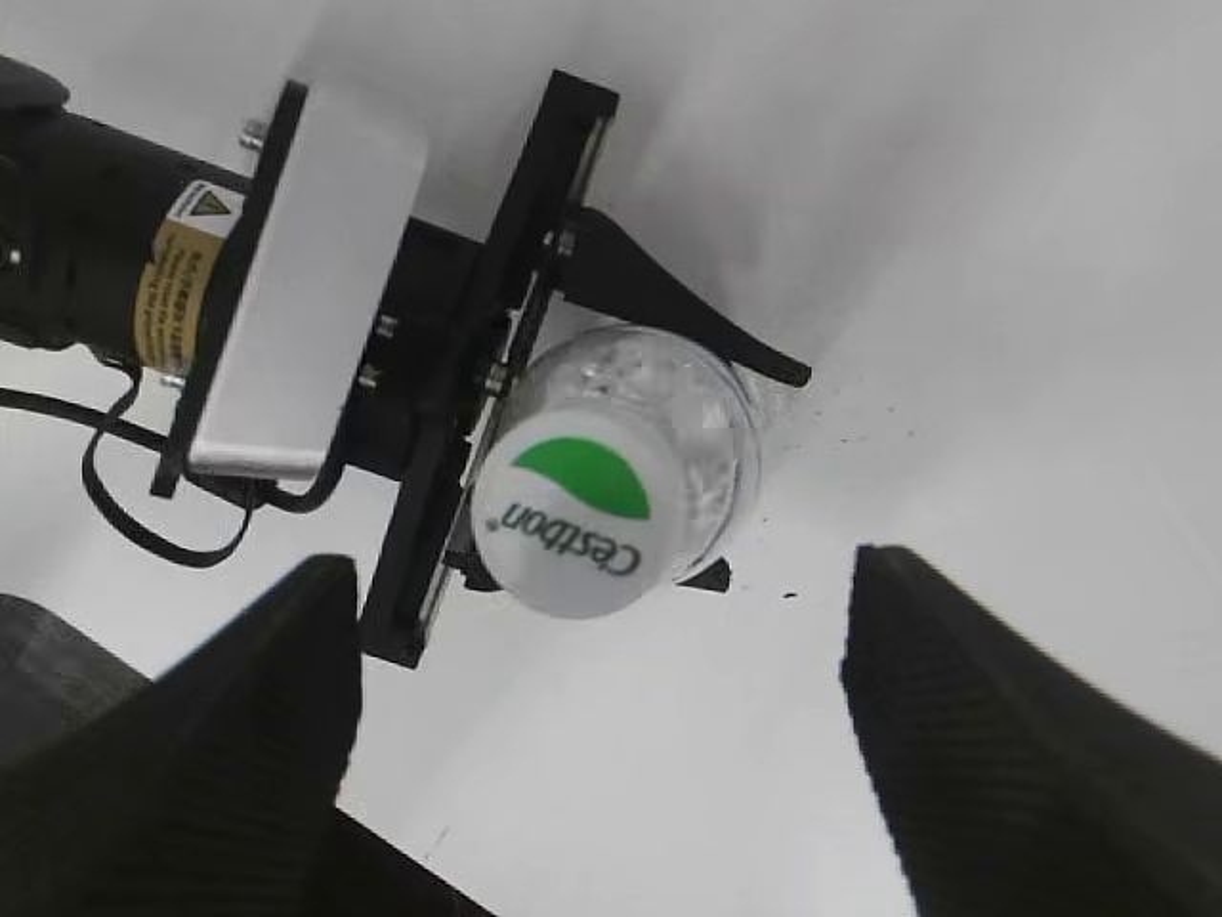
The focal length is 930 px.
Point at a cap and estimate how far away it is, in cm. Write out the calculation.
Pixel: (566, 518)
Endpoints: (472, 513), (682, 513)
Apparent size = 682 - 472 = 210 px
Actual size ≈ 3.1 cm
Distance = focal length × actual size / apparent size = 930 × 3.1 / 210 = 13.7 cm
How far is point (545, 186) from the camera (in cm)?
23.7
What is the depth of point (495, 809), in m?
0.34
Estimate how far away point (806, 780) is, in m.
0.32
